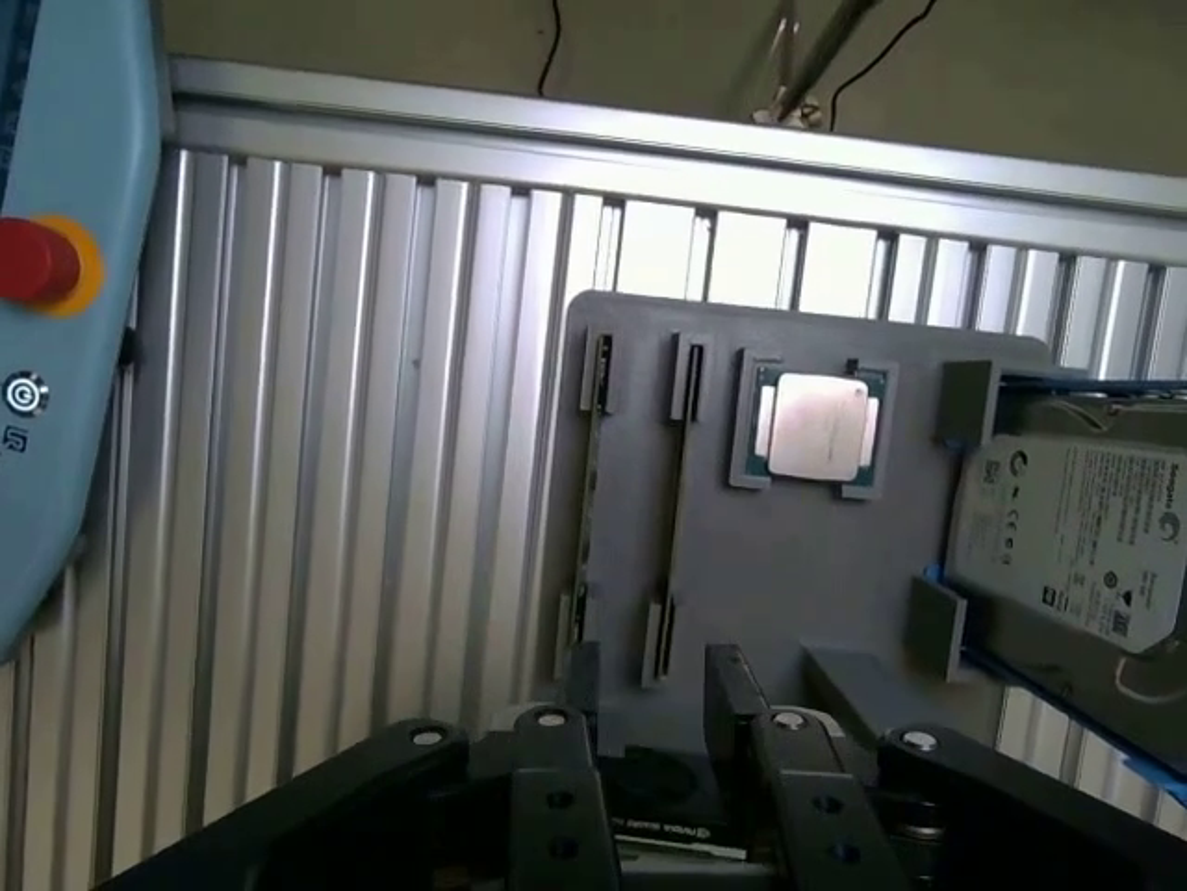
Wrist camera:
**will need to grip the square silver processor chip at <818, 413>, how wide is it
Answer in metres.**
Best guess: 0.044 metres.

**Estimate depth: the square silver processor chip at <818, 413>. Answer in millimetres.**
I'd estimate 298 millimetres.

